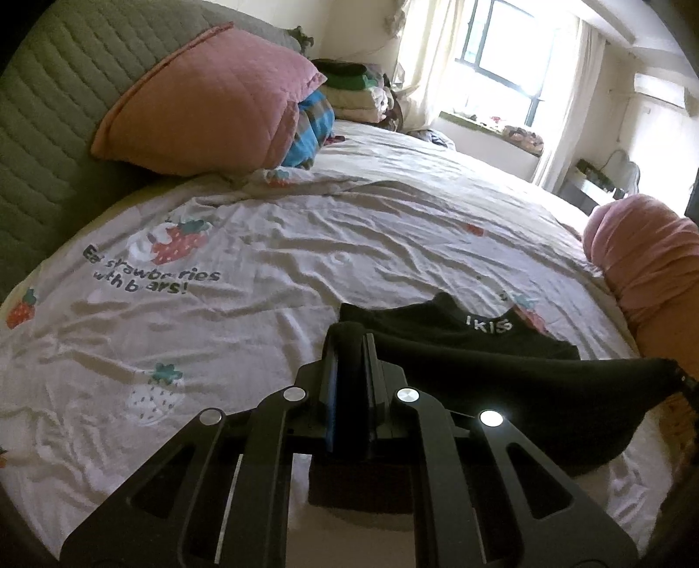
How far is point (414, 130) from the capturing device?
6.778 feet

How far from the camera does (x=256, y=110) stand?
0.440m

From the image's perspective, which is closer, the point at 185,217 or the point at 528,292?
the point at 185,217

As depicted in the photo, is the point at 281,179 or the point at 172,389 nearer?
the point at 172,389

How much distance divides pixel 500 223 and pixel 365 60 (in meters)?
2.293

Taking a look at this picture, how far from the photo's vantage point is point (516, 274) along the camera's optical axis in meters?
0.474

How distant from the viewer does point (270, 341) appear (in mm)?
270

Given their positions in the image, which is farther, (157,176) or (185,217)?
(157,176)

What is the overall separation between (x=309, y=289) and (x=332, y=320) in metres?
0.052

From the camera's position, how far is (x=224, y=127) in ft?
1.404

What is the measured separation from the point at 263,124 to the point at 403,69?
2.277 metres

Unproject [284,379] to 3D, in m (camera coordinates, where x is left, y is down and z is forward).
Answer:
(0.062, 0.098, 0.241)

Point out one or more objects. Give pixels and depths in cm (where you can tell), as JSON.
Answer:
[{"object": "pink pillow", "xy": [210, 101], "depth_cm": 40.0}, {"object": "strawberry-print bed sheet", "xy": [271, 271], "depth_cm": 34.4}, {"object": "small black garment", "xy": [516, 376]}, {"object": "blue striped cloth", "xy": [310, 131], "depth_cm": 61.3}, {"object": "green quilted headboard", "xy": [39, 144]}, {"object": "window", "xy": [503, 48]}]

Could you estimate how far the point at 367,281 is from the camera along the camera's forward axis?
14.63 inches

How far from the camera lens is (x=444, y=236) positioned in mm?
517

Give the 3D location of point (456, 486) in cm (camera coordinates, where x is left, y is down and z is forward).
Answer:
(-2.3, 4.5, 4.1)

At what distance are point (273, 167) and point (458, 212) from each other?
1.486 feet

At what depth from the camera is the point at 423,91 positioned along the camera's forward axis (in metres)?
1.916
